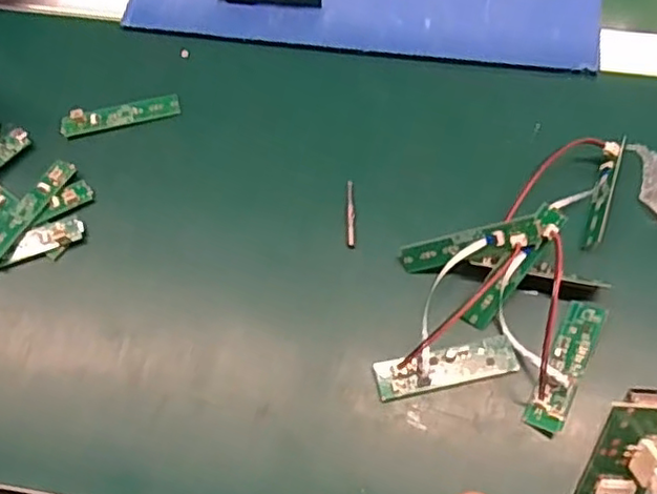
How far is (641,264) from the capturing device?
41.7 centimetres

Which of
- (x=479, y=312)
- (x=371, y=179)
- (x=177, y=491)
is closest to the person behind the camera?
(x=177, y=491)

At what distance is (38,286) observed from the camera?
1.381 ft

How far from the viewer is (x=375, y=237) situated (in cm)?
43.0

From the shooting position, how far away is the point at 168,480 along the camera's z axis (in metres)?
0.363

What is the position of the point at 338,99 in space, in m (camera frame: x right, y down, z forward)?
(0.007, -0.107, 0.475)

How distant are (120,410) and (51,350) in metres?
0.061

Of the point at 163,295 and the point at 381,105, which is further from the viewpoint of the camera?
the point at 381,105

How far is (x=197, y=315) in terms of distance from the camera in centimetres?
41.1

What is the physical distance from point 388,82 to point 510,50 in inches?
3.79

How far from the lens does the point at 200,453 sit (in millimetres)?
371

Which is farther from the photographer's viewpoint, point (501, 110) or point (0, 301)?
point (501, 110)

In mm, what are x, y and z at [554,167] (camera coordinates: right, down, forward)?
(151, -53, 440)

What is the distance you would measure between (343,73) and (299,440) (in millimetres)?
266

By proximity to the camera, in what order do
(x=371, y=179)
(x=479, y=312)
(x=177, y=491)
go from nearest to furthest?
(x=177, y=491) → (x=479, y=312) → (x=371, y=179)

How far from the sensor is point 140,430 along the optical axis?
37.6 centimetres

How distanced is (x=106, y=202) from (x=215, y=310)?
11.3cm

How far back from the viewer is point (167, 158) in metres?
0.463

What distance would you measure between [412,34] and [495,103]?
3.38 inches

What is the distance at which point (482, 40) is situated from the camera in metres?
0.496

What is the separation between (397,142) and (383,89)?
0.045 m

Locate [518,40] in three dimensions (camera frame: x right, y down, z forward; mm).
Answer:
(143, -154, 495)

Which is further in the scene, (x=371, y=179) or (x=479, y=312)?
(x=371, y=179)
